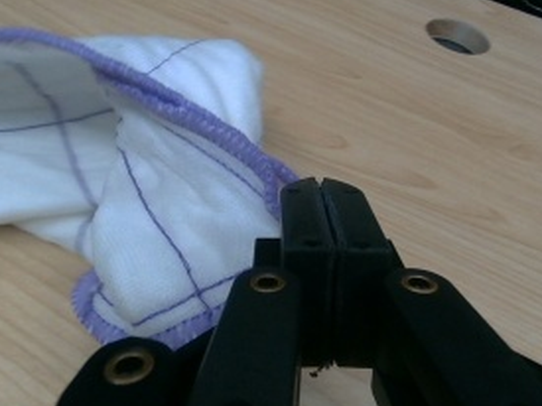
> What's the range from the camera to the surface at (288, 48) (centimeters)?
28.2 centimeters.
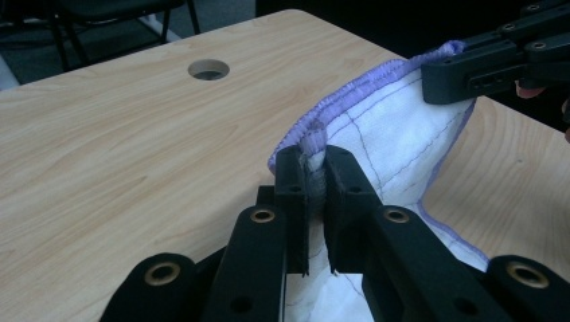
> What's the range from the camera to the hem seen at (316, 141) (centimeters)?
9.8 centimeters.
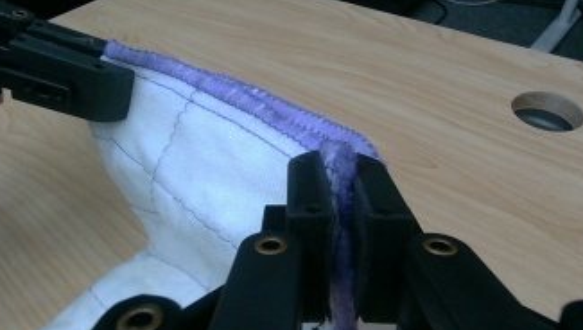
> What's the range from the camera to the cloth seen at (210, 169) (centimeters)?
12.7 centimeters.
